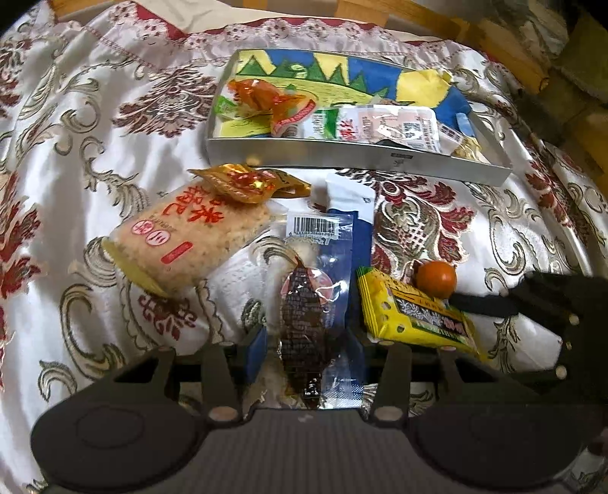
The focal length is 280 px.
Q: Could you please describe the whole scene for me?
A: A pale cloth with dark red and grey floral patterns is spread out, with wrapped snacks and an orange ball lying on it. Behind them is a grey tray with a colourful blue, green and yellow interior holding more packets. Dark gripper parts fill the bottom of the view, and some wood is visible at the top.
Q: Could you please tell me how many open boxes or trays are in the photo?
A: Just one.
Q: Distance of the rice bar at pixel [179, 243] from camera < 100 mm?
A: No.
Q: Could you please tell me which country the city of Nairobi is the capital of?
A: Kenya.
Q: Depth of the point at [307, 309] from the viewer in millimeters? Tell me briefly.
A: The point at [307, 309] sits about 153 mm away.
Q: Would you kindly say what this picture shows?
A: It shows a dark gripper in front of several packaged snacks and a small orange ball on a patterned cloth, with an open grey tray holding more packets behind them.
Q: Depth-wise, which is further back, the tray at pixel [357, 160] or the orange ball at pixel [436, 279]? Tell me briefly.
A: The tray is farther.
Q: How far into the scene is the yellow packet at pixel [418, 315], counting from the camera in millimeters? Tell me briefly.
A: Around 166 mm.
